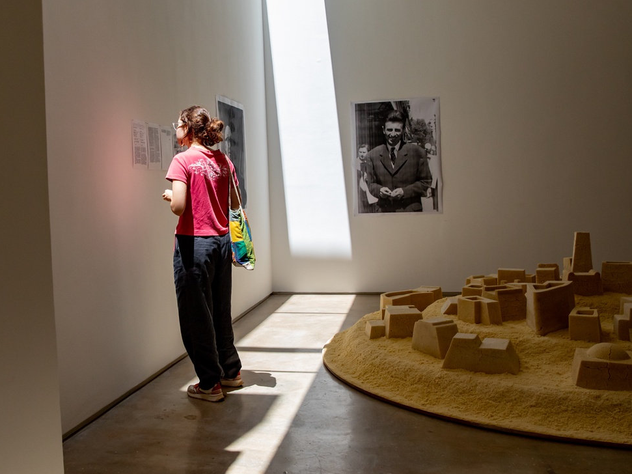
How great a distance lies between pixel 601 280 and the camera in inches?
210

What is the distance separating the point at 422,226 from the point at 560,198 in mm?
1850

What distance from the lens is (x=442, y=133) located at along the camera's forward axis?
332 inches

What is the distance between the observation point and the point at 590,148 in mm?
8078

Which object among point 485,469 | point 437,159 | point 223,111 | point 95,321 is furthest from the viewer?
point 437,159

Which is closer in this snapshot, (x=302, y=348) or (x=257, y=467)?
(x=257, y=467)

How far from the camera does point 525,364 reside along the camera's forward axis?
4500 millimetres

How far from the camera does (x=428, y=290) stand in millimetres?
6446

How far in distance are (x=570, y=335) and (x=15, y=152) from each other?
156 inches

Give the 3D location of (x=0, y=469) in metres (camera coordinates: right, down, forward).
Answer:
(-0.98, 0.73, 1.98)

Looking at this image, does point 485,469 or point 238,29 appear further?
point 238,29

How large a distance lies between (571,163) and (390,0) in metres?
3.28

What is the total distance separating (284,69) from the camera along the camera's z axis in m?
8.84

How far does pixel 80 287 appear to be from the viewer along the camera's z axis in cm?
412

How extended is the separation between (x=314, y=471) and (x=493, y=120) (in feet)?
20.2

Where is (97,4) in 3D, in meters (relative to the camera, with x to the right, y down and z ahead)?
(-1.53, -1.62, 4.38)

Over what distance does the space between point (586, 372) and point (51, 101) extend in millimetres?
3766

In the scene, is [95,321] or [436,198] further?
[436,198]

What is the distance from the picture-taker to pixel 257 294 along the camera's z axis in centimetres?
828

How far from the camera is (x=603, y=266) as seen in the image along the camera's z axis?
17.8 ft

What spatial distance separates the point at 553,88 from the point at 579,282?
12.3 feet

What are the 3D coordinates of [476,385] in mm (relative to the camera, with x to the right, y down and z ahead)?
(1094, 1011, 4250)

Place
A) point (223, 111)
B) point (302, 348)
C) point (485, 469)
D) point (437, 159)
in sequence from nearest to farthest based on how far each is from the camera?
point (485, 469)
point (302, 348)
point (223, 111)
point (437, 159)
